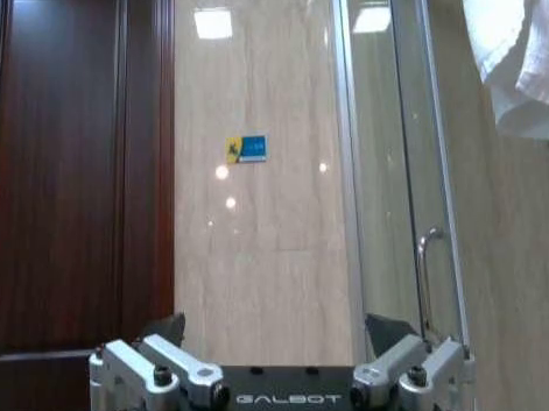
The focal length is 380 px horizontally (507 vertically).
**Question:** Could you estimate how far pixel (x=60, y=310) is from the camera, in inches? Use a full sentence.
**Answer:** The z-distance from the camera to pixel (x=60, y=310) is 43.0 inches.

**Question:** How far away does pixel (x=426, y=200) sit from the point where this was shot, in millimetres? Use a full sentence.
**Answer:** Pixel (x=426, y=200) lies at roughly 735 millimetres from the camera.

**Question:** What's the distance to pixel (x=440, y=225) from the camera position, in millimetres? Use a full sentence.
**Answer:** From the lens, pixel (x=440, y=225) is about 698 millimetres away.

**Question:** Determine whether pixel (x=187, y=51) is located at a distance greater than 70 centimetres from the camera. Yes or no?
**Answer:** Yes

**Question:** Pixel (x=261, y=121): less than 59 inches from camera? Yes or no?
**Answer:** Yes

